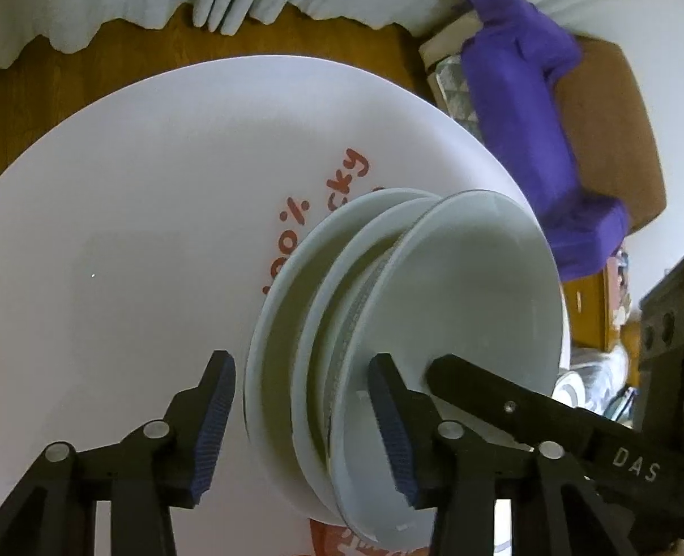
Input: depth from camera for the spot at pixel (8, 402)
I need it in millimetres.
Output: 106
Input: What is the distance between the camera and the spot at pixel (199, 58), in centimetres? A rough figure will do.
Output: 74
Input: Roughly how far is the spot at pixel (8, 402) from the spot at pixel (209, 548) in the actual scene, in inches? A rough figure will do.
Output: 5
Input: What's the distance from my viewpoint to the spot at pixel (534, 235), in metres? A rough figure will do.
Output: 0.15
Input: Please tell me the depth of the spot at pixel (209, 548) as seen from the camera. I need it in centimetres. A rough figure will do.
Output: 15
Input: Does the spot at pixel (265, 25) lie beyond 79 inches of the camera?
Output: No
